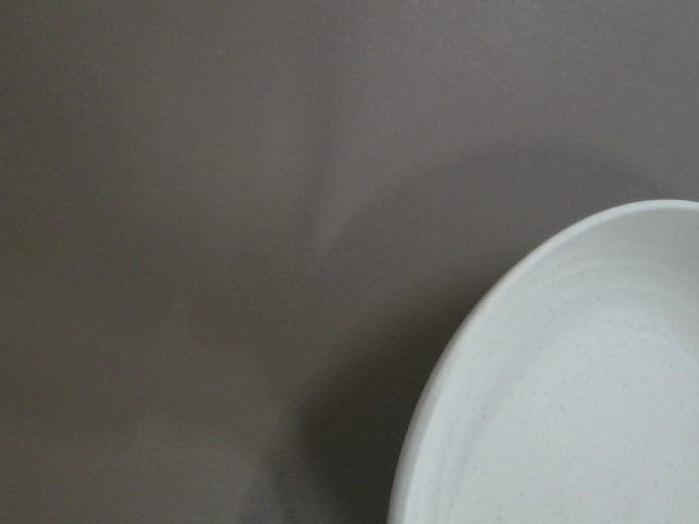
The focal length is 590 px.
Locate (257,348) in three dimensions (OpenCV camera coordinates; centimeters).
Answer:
(-2.8, 2.7, 18.3)

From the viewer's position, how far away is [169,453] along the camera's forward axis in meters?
0.176

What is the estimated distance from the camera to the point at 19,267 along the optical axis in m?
0.165

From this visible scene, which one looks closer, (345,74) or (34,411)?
(34,411)

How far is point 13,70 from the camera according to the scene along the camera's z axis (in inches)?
6.44

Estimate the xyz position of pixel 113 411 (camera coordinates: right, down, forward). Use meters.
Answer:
(-0.069, 0.044, 0.172)

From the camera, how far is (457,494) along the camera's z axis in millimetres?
173

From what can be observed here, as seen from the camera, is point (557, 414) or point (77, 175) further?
point (557, 414)

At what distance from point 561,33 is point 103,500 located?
215 mm

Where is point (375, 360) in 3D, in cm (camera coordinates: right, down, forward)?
(0.8, 3.2, 19.3)

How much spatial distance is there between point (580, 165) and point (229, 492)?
0.164 meters

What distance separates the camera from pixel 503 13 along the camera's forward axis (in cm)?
20.4

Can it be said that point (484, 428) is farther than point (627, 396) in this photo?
No

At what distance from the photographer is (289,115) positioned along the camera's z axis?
0.605ft

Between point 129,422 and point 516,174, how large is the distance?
0.149m

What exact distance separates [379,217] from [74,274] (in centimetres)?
9.4

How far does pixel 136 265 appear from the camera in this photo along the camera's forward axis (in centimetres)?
17.3

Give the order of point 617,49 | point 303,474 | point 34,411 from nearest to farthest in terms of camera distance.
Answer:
point 34,411
point 303,474
point 617,49

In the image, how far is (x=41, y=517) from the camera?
0.166 m

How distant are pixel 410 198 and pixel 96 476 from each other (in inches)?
5.03

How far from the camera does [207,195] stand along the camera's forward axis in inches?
7.01

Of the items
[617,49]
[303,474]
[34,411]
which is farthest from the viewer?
[617,49]
